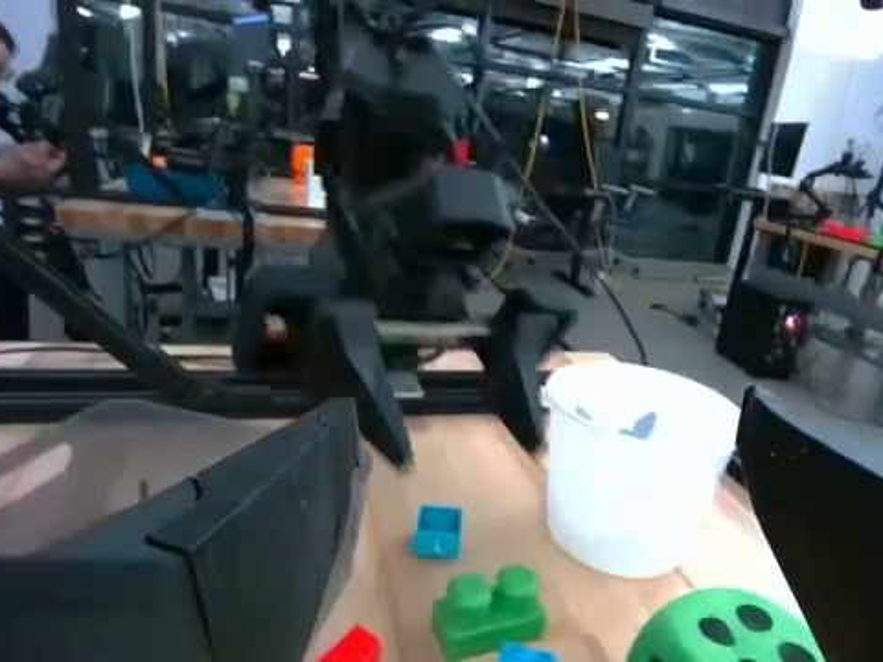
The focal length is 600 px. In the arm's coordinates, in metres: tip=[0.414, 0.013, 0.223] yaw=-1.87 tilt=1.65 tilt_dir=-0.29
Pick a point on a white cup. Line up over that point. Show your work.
White cup: pixel (633, 466)
Going straight down, the gripper lands: below the picture
Error right in the picture ≈ 0.089 m
Error up in the picture ≈ 0.254 m
Picture right, in the arm's axes = (cos(yaw), sin(yaw)) = (cos(-1.87), sin(-1.87)) = (-0.295, -0.956)
Picture up, in the arm's axes = (-sin(yaw), cos(yaw)) = (0.956, -0.295)
Move = error right · picture right + error up · picture up = 0.089 · (-0.295, -0.956) + 0.254 · (0.956, -0.295) = (0.217, -0.160) m
Target = tip + move = (0.414, 0.013) + (0.217, -0.160) = (0.631, -0.147) m
Length of the move = √(0.217² + (-0.160)²) = 0.270 m
Lined up before moving (within 0.02 m)? 0.270 ≥ 0.02, so no
